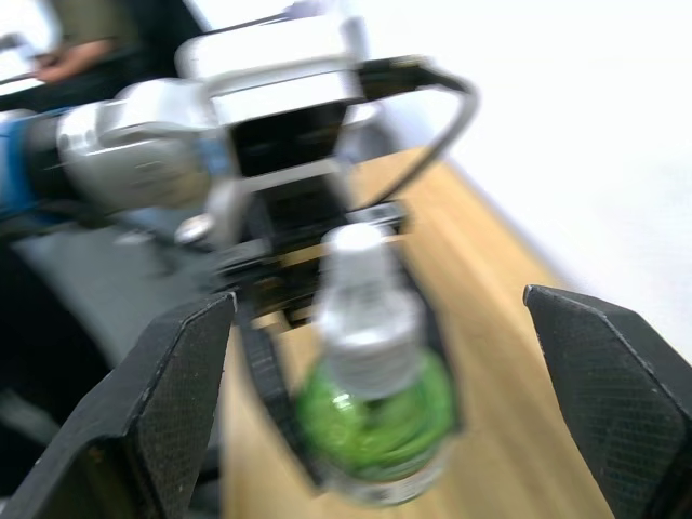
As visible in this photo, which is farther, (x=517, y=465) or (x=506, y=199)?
(x=506, y=199)

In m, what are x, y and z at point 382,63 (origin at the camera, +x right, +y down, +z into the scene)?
(0.014, -0.073, 0.157)

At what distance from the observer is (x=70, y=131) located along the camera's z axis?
220 millimetres

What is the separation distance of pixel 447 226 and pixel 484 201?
0.196 feet

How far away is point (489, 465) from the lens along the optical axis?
9.96 inches

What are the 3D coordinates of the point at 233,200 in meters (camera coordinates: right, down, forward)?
(-0.040, -0.021, 0.152)

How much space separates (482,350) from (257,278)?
215 millimetres

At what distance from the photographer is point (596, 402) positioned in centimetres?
7.4

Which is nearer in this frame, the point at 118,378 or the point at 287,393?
the point at 118,378

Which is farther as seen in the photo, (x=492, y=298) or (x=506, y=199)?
(x=506, y=199)

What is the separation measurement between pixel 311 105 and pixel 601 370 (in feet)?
0.314

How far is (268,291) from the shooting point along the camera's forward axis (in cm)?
15.8

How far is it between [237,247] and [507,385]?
0.218 meters

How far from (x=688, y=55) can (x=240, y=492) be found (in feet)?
1.178

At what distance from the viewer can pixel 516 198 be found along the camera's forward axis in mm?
440

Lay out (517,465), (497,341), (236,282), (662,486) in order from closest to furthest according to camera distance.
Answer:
(662,486)
(236,282)
(517,465)
(497,341)

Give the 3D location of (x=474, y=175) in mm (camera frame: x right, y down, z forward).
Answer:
(158, -102, 513)

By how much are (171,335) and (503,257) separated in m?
0.358

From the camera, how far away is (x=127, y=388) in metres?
0.064

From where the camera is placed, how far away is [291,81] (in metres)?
0.119

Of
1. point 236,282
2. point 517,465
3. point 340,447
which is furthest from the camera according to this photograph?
point 517,465

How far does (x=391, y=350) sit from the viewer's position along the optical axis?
0.323 ft

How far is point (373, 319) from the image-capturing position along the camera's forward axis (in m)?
0.097
